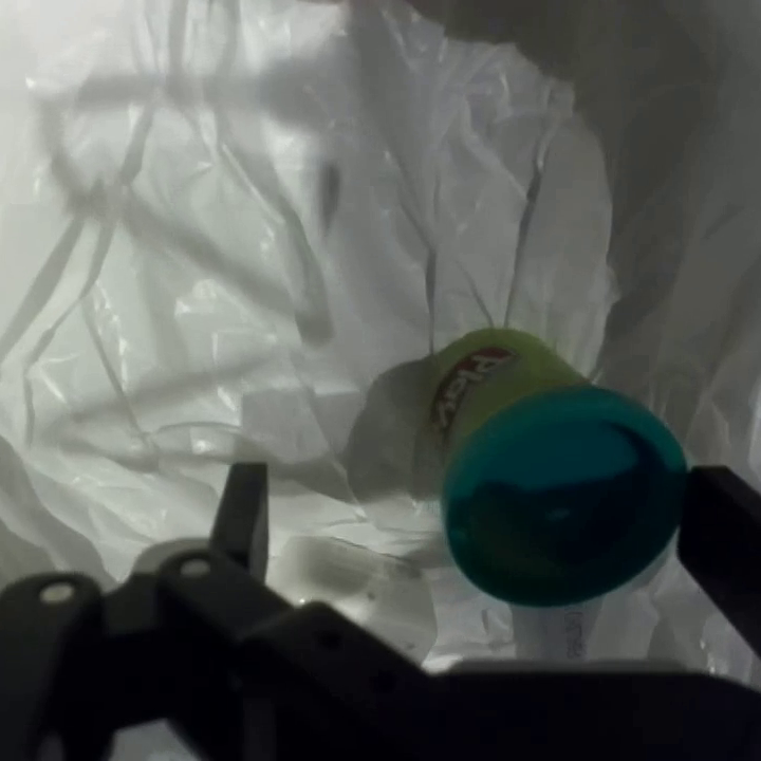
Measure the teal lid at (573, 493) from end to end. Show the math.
Real size ~ 4.9 cm
Edges: (446, 532), (684, 460)
Apparent size = sqrt((684 - 446)**2 + (532 - 460)**2) = 249 px
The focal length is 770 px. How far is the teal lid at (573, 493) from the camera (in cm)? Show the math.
Distance = focal length * real size / apparent size = 770 * 4.9 / 249 = 15.2 cm
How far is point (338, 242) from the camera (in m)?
0.19
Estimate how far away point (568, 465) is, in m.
0.15
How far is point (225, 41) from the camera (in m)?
0.17
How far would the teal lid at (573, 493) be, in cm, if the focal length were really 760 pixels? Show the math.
Distance = focal length * real size / apparent size = 760 * 4.9 / 249 = 15.0 cm
